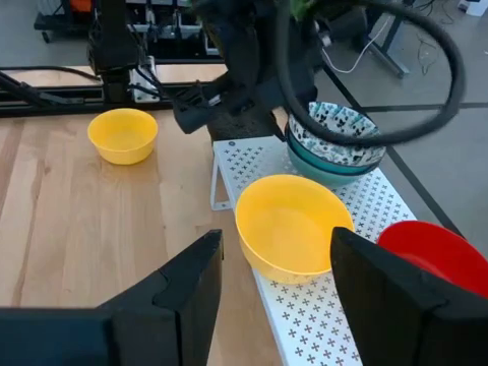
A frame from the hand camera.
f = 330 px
the yellow bowl at 292,211 side-to-side offset from the fingertips: 4.6 cm to the right
sideways offset of the white perforated rack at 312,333 from fingertips: 5.2 cm to the right
offset from gripper axis to the red mini bowl at 422,243: 18.2 cm to the right, 12.6 cm down
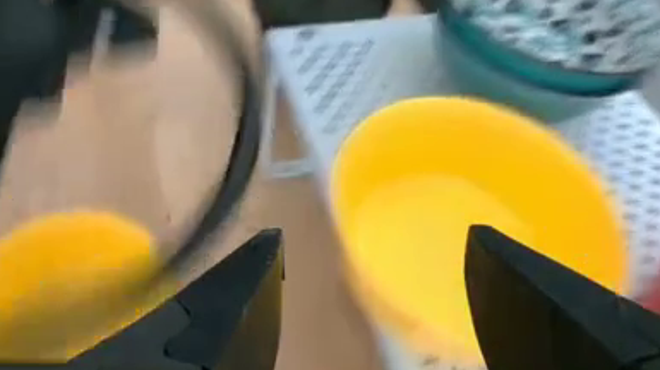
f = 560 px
the glossy yellow round mini bowl at 448,165 side-to-side offset from the fingertips: 5.4 cm to the right
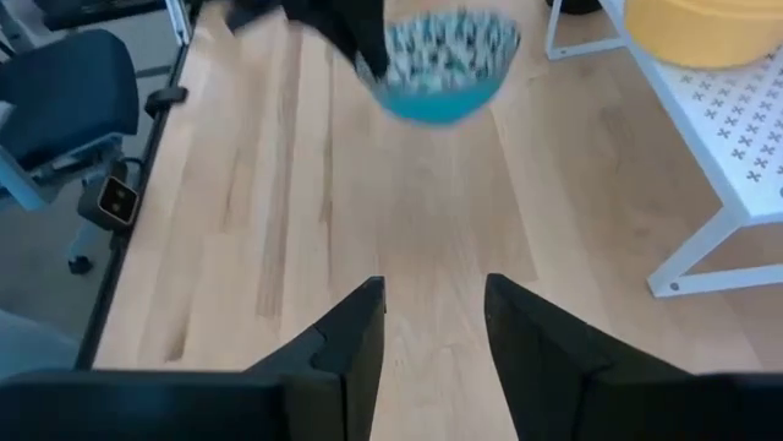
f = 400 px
the speckled bowl at 453,48 side-to-side offset from the fingertips: 3.3 cm to the right
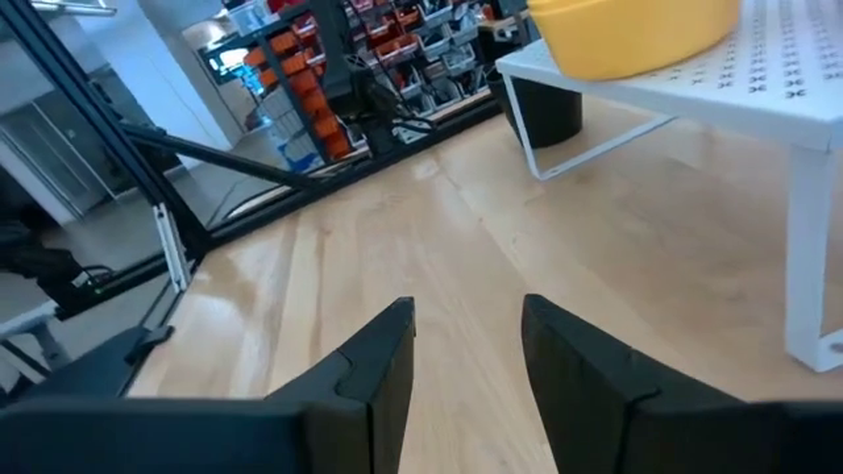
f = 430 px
the yellow bowl at 615,38 side-to-side offset from the fingertips: 9.1 cm to the right
